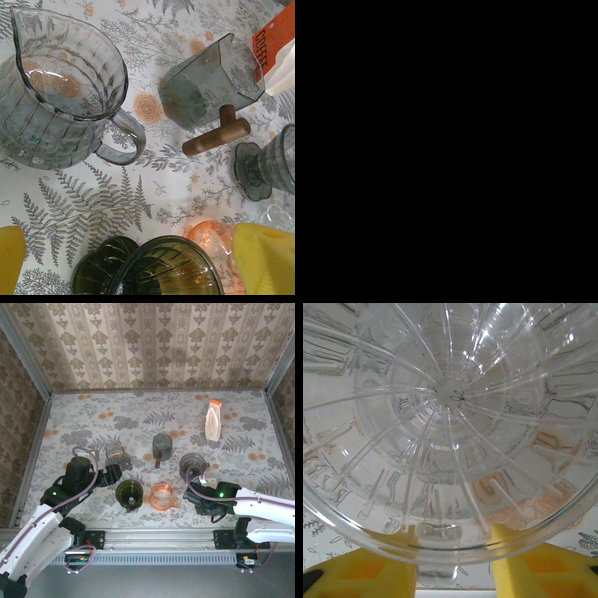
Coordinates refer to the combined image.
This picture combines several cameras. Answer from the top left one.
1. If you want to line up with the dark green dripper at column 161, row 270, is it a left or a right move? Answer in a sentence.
Relative to the gripper, the dark green dripper at column 161, row 270 is on the right.
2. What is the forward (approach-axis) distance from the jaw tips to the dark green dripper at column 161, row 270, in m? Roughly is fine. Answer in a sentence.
Ignoring sideways offset, the dark green dripper at column 161, row 270 is ahead of the fingertips along the approach axis by 0.07 m.
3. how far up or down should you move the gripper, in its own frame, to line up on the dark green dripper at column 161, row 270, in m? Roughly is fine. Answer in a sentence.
Looking through the wrist camera, the vertical separation between the gripper's forward line and the dark green dripper at column 161, row 270 is 0.11 m down.
